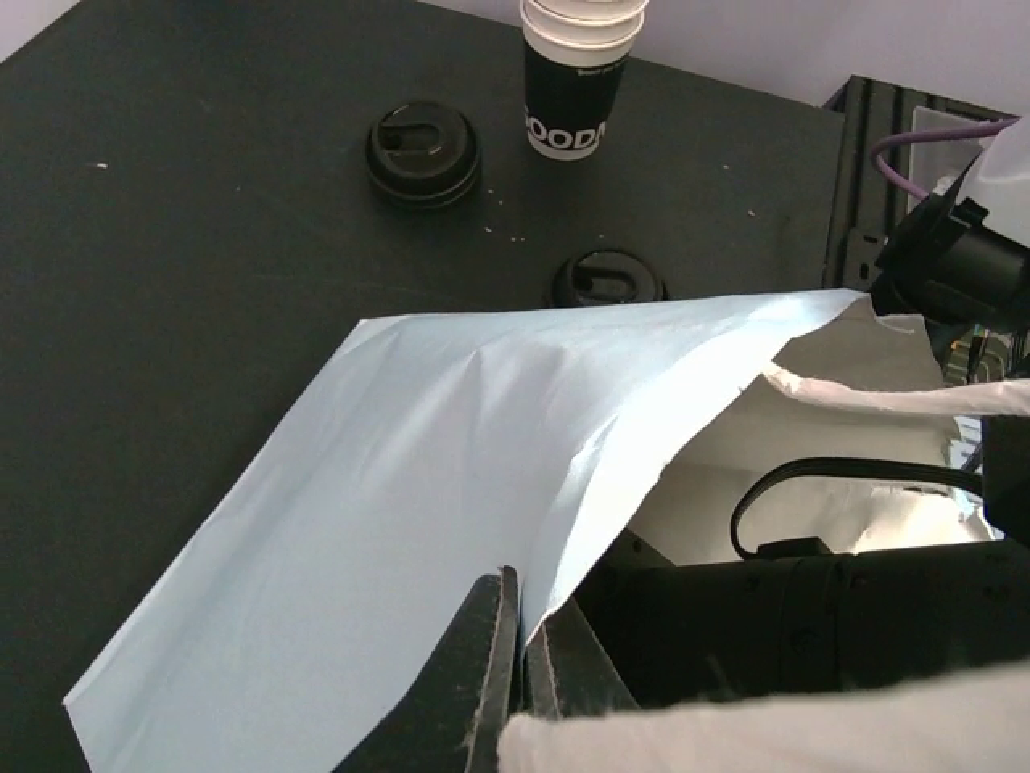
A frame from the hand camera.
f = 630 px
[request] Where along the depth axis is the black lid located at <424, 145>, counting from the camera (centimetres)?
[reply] 46.3
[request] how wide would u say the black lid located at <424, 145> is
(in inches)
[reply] 3.2
